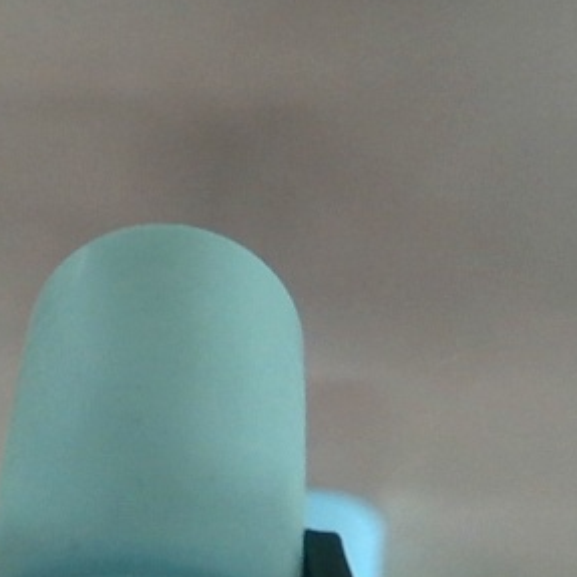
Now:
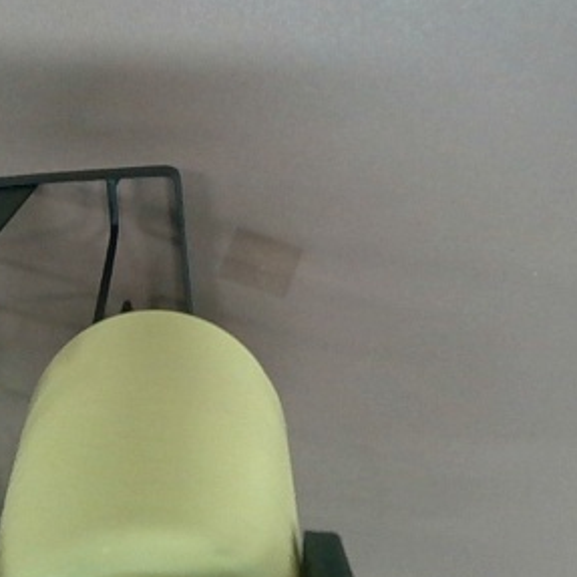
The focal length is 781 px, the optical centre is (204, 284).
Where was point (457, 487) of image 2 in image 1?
[100, 232]
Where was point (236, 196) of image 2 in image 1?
out of view
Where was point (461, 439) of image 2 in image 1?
[88, 178]
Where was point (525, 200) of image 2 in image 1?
out of view
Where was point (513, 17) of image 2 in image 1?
out of view
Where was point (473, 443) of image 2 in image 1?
[103, 182]
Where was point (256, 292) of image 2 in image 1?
out of view
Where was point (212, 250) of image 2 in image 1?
out of view
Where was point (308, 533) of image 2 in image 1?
on the gripper
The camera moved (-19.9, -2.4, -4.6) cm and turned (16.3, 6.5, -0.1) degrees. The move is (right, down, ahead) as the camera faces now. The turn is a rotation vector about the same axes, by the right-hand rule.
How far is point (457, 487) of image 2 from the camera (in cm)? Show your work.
Match in image 1: (100, 232)
Lens distortion: small
Without the rotation = (100, 232) rotated by (-16.3, -6.5, 0.1) degrees = (4, 458)
Parallax in x = 4 − 457 = -453 px
Pixels from centre = 4 − 204 = -200 px
Depth = (focal length × move right − pixels from centre × move ahead) / parallax = (781 × (-19.9) − (-200) × (-4.6)) / (-453) = (-15541.9 − 920) / (-453) = -16461.9 / (-453) = 36.3 cm
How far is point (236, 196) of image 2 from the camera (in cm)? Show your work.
Match in image 1: out of view, so can't triangulate
Depth by eye ≈ 31.4 cm
